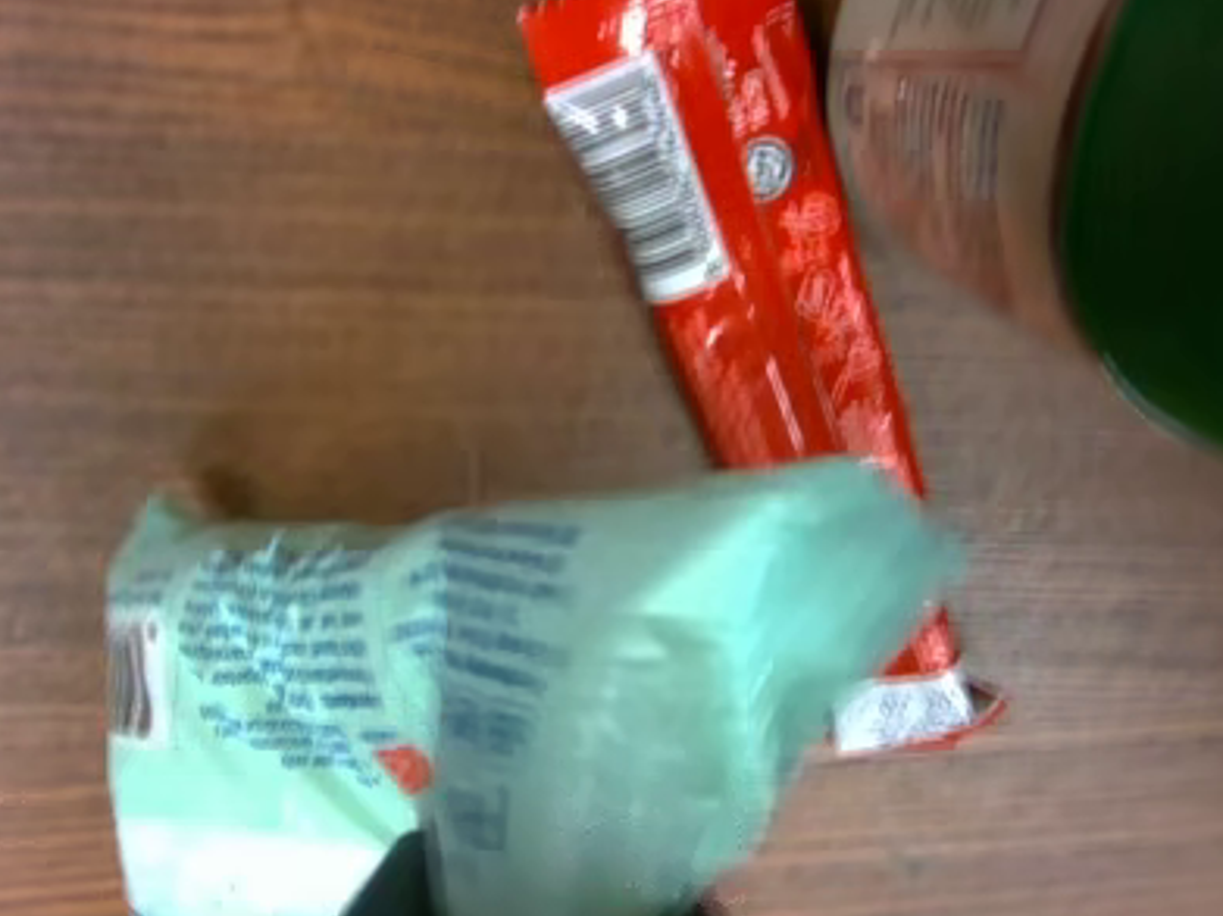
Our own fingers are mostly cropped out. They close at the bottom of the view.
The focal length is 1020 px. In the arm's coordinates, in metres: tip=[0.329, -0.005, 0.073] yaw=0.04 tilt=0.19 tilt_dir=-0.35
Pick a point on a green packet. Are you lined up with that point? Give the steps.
Green packet: at (536, 679)
Where the gripper would land: (448, 479)
Offset right in the image ~ -0.001 m
Offset up in the image ~ 0.027 m (measured parallel to the ground, though from here the point appears below the landing spot)
Image right, in the arm's axes = (cos(yaw), sin(yaw)) = (cos(0.04), sin(0.04)) = (0.999, 0.040)
Image up, in the arm's axes = (-sin(yaw), cos(yaw)) = (-0.040, 0.999)
Move = offset right * image right + offset up * image up = -0.001 * (0.999, 0.040) + 0.027 * (-0.040, 0.999) = (-0.002, 0.027) m
New position = tip + move = (0.329, -0.005) + (-0.002, 0.027) = (0.327, 0.022) m
Length of the move = sqrt((-0.002)**2 + 0.027**2) = 0.027 m
Lined up (within 0.02 m)? 0.027 >= 0.02, so no
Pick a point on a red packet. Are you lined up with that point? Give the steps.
Red packet: at (667, 54)
Where the gripper would land: (448, 479)
Offset right in the image ~ 0.032 m
Offset up in the image ~ 0.065 m
Image right, in the arm's axes = (cos(yaw), sin(yaw)) = (cos(0.04), sin(0.04)) = (0.999, 0.040)
Image up, in the arm's axes = (-sin(yaw), cos(yaw)) = (-0.040, 0.999)
Move = offset right * image right + offset up * image up = 0.032 * (0.999, 0.040) + 0.065 * (-0.040, 0.999) = (0.029, 0.066) m
New position = tip + move = (0.329, -0.005) + (0.029, 0.066) = (0.358, 0.061) m
Length of the move = sqrt(0.029**2 + 0.066**2) = 0.072 m
Lined up (within 0.02 m)? 0.072 >= 0.02, so no
